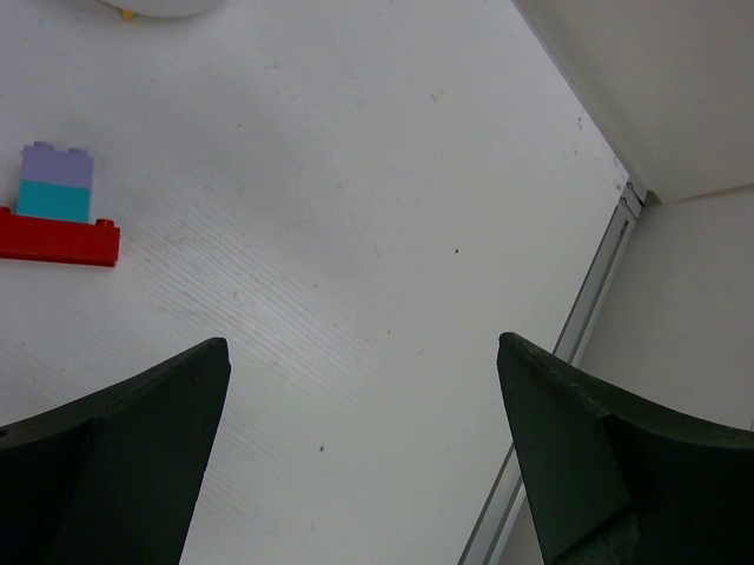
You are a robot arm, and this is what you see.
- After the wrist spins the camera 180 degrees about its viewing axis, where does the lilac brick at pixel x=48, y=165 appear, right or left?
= right
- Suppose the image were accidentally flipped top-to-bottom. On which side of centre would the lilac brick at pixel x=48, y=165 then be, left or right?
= left
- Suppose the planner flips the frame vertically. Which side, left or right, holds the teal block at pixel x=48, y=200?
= left
